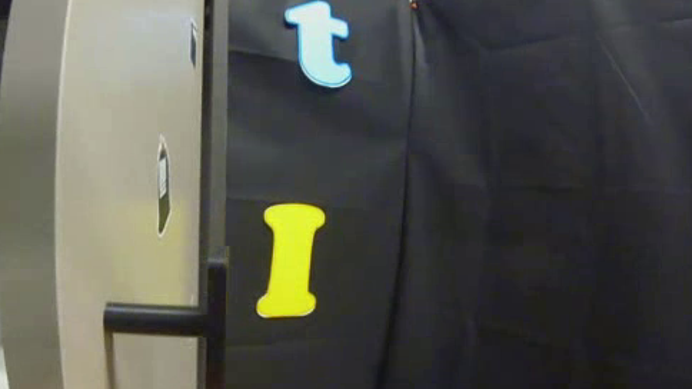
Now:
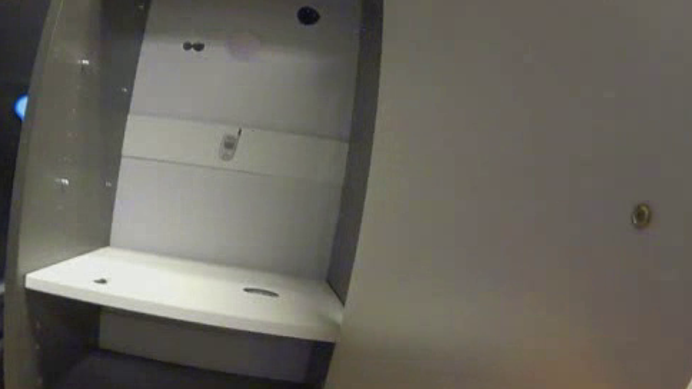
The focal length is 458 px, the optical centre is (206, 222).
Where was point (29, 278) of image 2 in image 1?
out of view
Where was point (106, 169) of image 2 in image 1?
out of view
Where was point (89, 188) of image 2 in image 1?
out of view
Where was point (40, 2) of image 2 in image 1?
out of view
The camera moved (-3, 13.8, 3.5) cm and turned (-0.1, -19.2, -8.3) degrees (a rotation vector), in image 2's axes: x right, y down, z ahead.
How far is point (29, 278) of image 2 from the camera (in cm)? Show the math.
Same point in image 1: out of view, so can't triangulate
Depth by eye ≈ 46.8 cm
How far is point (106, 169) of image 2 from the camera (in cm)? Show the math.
Same point in image 1: out of view, so can't triangulate
Depth by eye ≈ 64.5 cm
